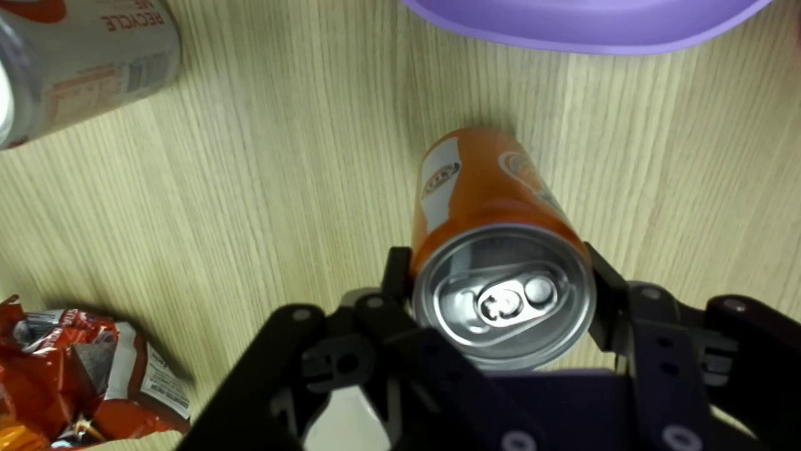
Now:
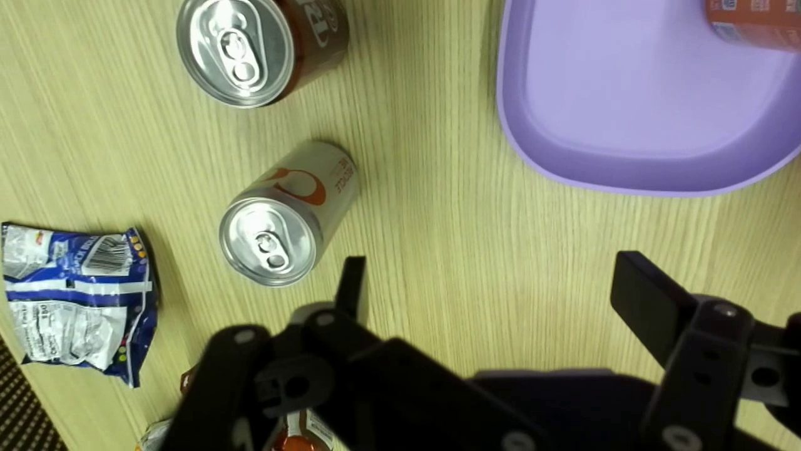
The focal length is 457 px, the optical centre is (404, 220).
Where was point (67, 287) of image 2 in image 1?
out of view
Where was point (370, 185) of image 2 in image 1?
[201, 51]
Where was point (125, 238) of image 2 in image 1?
out of view
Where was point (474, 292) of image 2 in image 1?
[357, 214]
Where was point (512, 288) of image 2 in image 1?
[406, 208]
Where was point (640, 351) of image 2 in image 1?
hidden
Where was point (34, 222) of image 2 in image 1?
out of view
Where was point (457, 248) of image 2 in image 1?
[329, 150]
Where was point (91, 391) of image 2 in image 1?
out of view
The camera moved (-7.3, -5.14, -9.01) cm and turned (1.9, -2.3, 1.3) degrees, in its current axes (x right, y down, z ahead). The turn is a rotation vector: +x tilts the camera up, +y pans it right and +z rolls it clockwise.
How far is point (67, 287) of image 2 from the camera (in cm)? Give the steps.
In image 1: out of view, so can't triangulate
Depth by eye ≈ 36.2 cm
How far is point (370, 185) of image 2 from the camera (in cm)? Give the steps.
In image 1: (201, 51)
Lens distortion: small
Without the rotation = (201, 51) rotated by (-1.9, 2.3, -1.3) degrees = (221, 75)
Shift in x = 221 − 370 = -149 px
Pixels from centre = 221 − 404 = -183 px
Depth = (focal length × move right − pixels from centre × move ahead) / shift = (457 × (-7.3) − (-183) × (-9.01)) / (-149) = (-3336.1 − 1648.83) / (-149) = -4984.93 / (-149) = 33.5 cm
